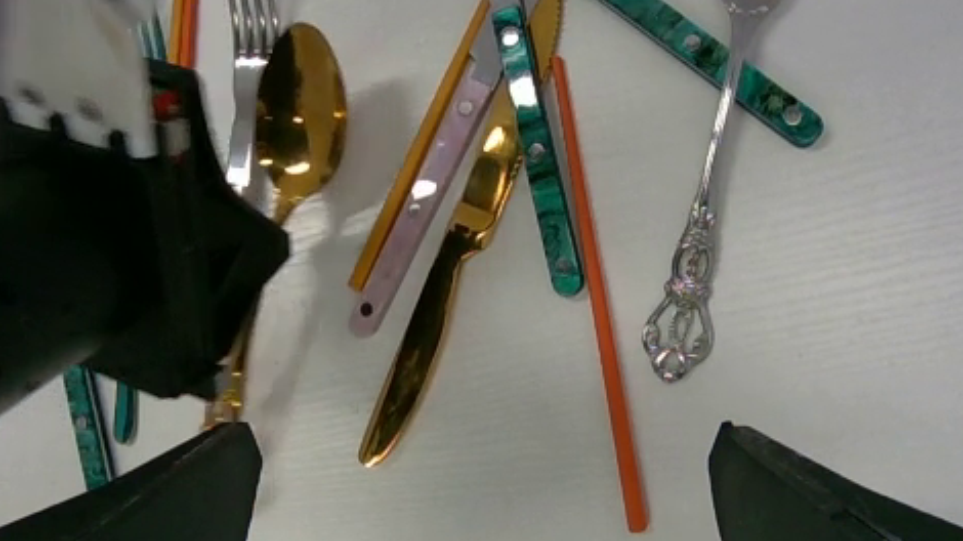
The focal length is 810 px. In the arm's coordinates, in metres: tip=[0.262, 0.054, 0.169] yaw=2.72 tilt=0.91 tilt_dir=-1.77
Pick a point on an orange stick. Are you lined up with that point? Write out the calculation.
Orange stick: pixel (619, 414)
Going straight down, the gripper lands at: (606, 393)
Offset right in the image ≈ 0.005 m
Offset up in the image ≈ -0.009 m
Image right, in the arm's axes = (cos(yaw), sin(yaw)) = (cos(2.72), sin(2.72)) = (-0.912, 0.409)
Image up, in the arm's axes = (-sin(yaw), cos(yaw)) = (-0.409, -0.912)
Move = offset right * image right + offset up * image up = 0.005 * (-0.912, 0.409) + (-0.009) * (-0.409, -0.912) = (-0.001, 0.010) m
Goal = tip + move = (0.262, 0.054) + (-0.001, 0.010) = (0.261, 0.064) m
Length of the move = sqrt((-0.001)^2 + 0.010^2) = 0.010 m
Lined up (within 0.02 m)? 0.010 < 0.02, so yes
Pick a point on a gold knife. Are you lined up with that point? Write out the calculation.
Gold knife: pixel (478, 210)
Going straight down, the gripper lands at: (606, 393)
Offset right in the image ≈ -0.050 m
Offset up in the image ≈ 0.072 m
Image right, in the arm's axes = (cos(yaw), sin(yaw)) = (cos(2.72), sin(2.72)) = (-0.912, 0.409)
Image up, in the arm's axes = (-sin(yaw), cos(yaw)) = (-0.409, -0.912)
Move = offset right * image right + offset up * image up = -0.050 * (-0.912, 0.409) + 0.072 * (-0.409, -0.912) = (0.016, -0.086) m
Goal = tip + move = (0.262, 0.054) + (0.016, -0.086) = (0.278, -0.032) m
Length of the move = sqrt(0.016^2 + (-0.086)^2) = 0.087 m
Lined up (within 0.02 m)? 0.087 >= 0.02, so no
